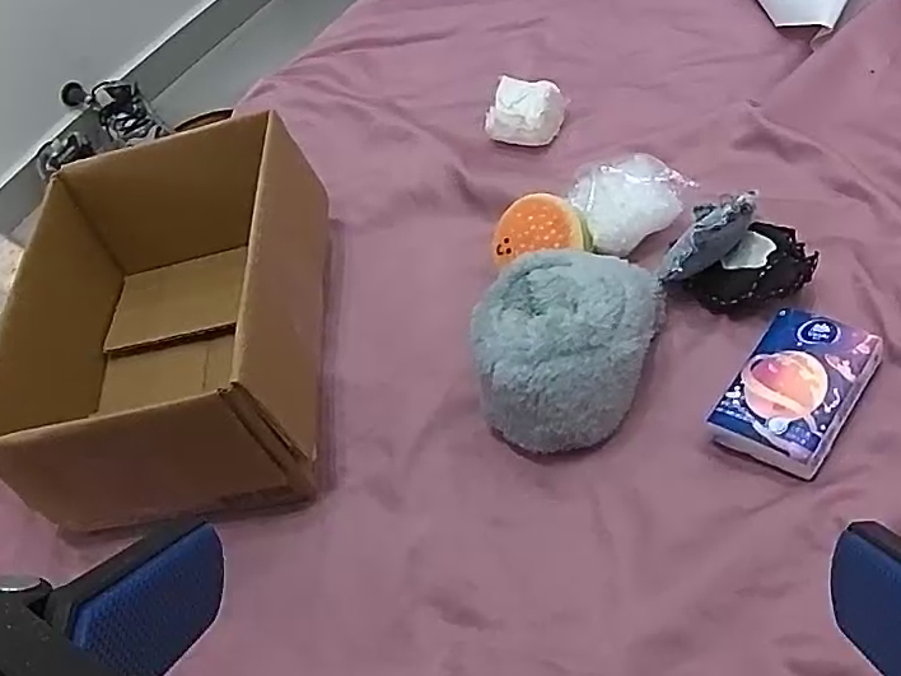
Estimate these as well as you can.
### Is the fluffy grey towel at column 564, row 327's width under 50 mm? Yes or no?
No

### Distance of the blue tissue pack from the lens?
394 mm

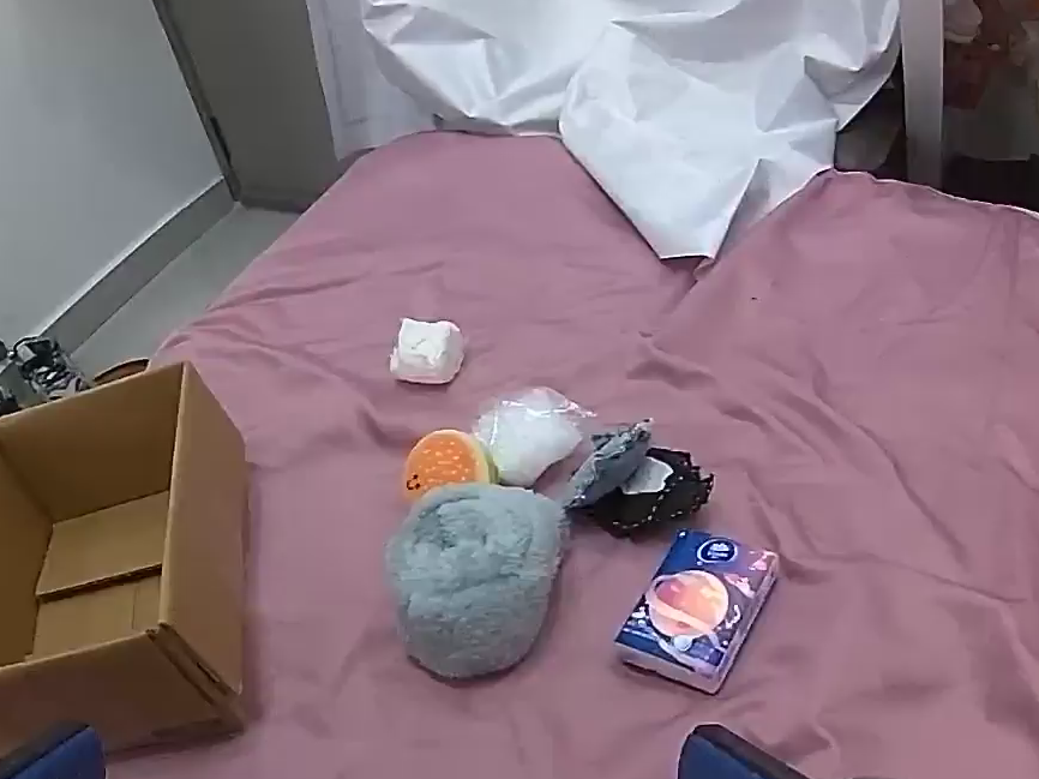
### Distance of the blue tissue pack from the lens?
382 mm

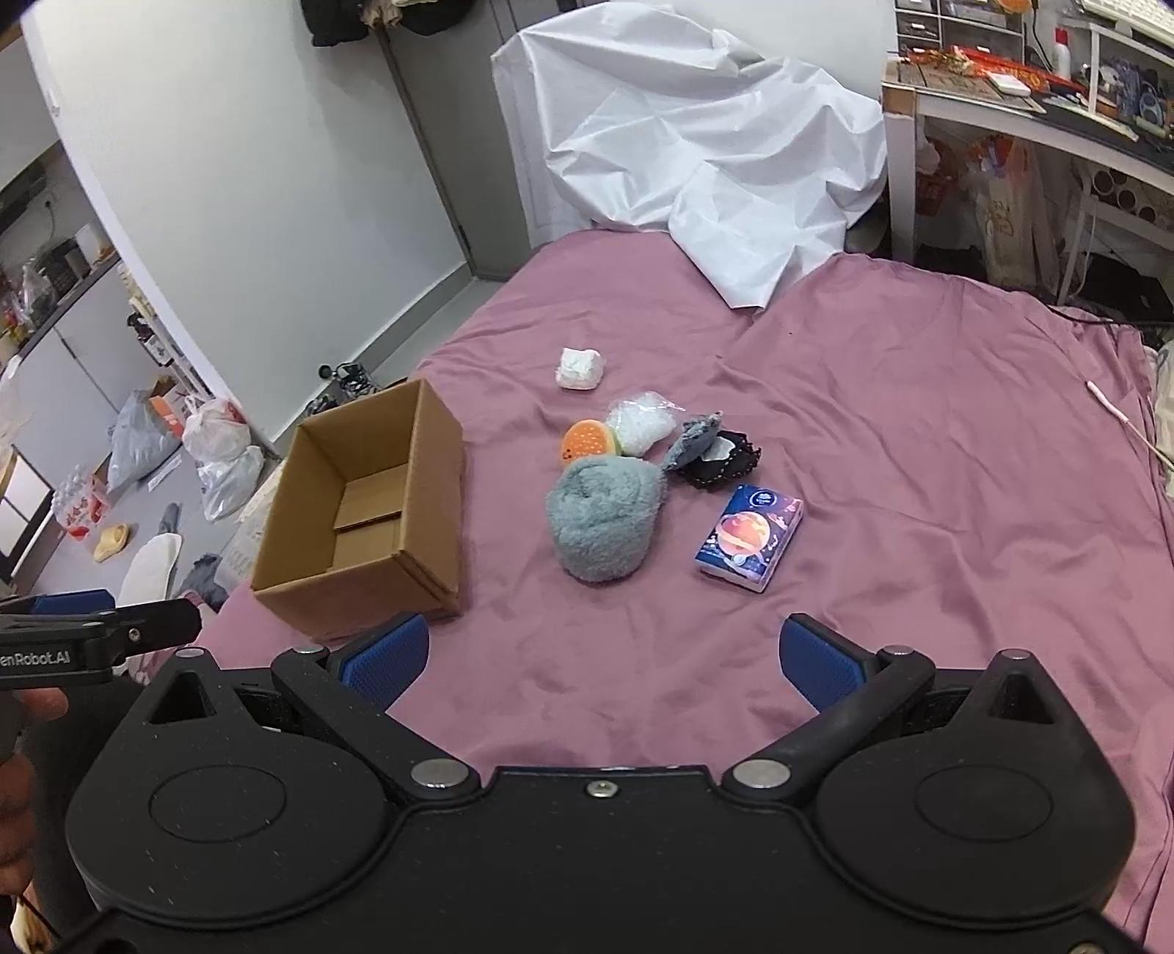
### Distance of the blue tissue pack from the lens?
361 mm

